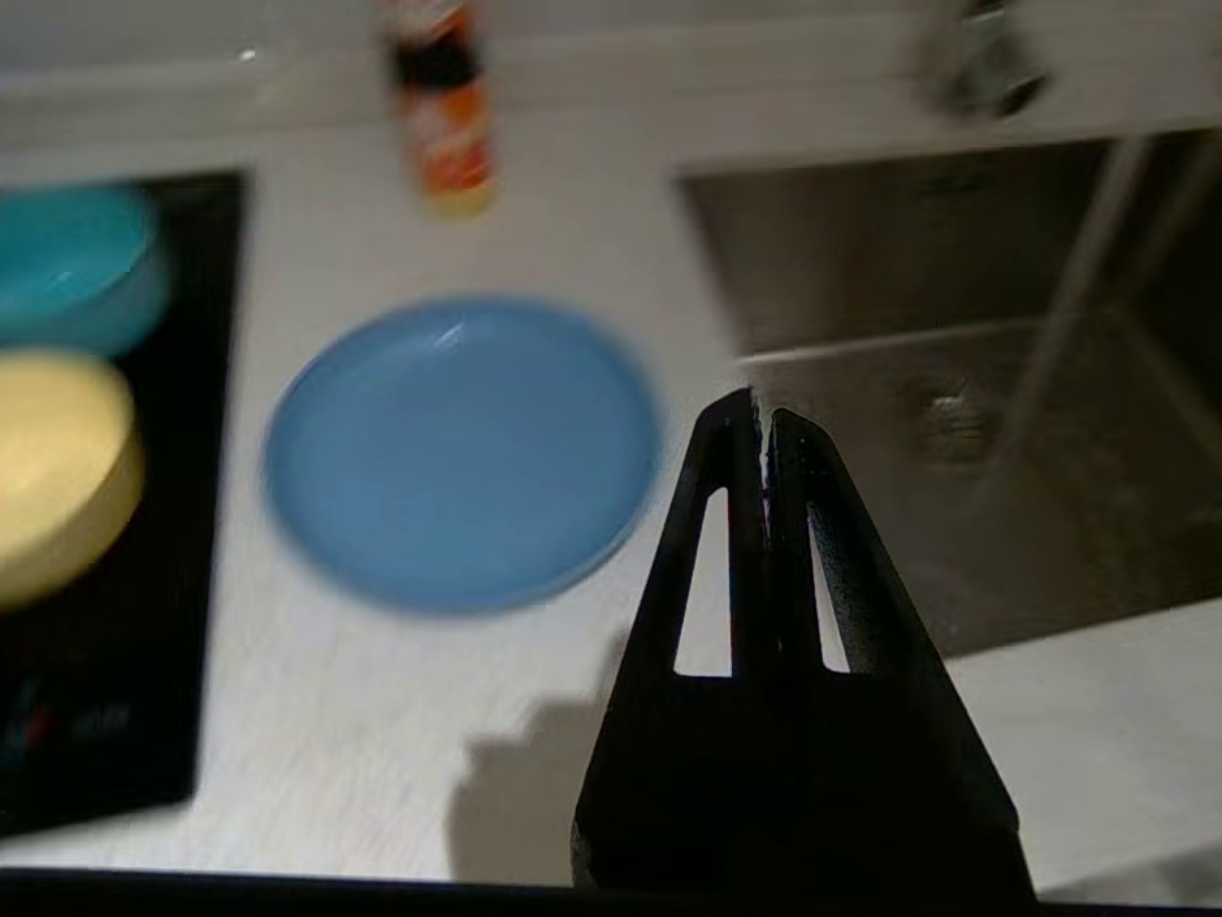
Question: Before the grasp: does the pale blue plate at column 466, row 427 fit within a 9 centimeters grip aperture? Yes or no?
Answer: No

